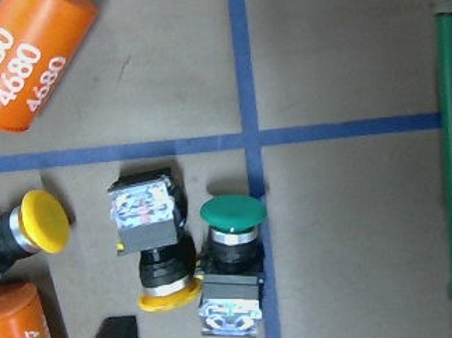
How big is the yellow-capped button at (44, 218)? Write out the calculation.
Actual size ≈ 3.6 cm
Endpoints: (44, 190), (44, 250)
Size in the image = 250 − 190 = 60 px
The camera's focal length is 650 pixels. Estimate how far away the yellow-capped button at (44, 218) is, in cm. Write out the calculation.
Distance from the camera = focal length × actual size / size in the image = 650 × 3.6 / 60 = 39.0 cm
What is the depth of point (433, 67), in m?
0.39
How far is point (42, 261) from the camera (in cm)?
40.2
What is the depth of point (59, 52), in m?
0.35
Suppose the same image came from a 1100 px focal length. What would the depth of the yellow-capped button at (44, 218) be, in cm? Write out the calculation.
Distance from the camera = focal length × actual size / size in the image = 1100 × 3.6 / 60 = 66.0 cm
